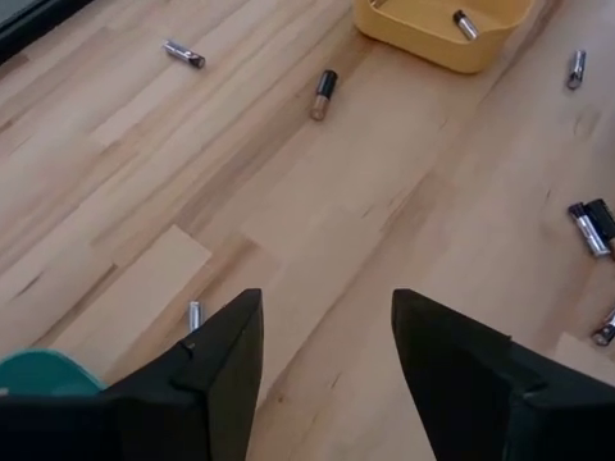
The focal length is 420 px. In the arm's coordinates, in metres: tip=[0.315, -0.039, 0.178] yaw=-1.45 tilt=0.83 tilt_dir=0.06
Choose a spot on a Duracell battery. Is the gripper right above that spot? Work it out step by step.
Duracell battery: pixel (598, 211)
Spot straight below the gripper: (288, 390)
Error right in the picture ≈ 0.233 m
Error up in the picture ≈ 0.124 m
Picture right, in the arm's axes = (cos(yaw), sin(yaw)) = (cos(-1.45), sin(-1.45)) = (0.121, -0.993)
Picture up, in the arm's axes = (-sin(yaw), cos(yaw)) = (0.993, 0.121)
Move = error right × picture right + error up × picture up = 0.233 × (0.121, -0.993) + 0.124 × (0.993, 0.121) = (0.151, -0.216) m
Goal = tip + move = (0.315, -0.039) + (0.151, -0.216) = (0.466, -0.255) m
Distance to move = √(0.151² + (-0.216)²) = 0.264 m
Lined up (within 0.02 m)? 0.264 ≥ 0.02, so no
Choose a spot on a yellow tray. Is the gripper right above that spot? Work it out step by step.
Yellow tray: pixel (445, 49)
Spot straight below the gripper: (288, 390)
Error right in the picture ≈ 0.134 m
Error up in the picture ≈ 0.277 m
Picture right, in the arm's axes = (cos(yaw), sin(yaw)) = (cos(-1.45), sin(-1.45)) = (0.121, -0.993)
Picture up, in the arm's axes = (-sin(yaw), cos(yaw)) = (0.993, 0.121)
Move = error right × picture right + error up × picture up = 0.134 × (0.121, -0.993) + 0.277 × (0.993, 0.121) = (0.291, -0.100) m
Goal = tip + move = (0.315, -0.039) + (0.291, -0.100) = (0.606, -0.139) m
Distance to move = √(0.291² + (-0.100)²) = 0.308 m
Lined up (within 0.02 m)? 0.308 ≥ 0.02, so no
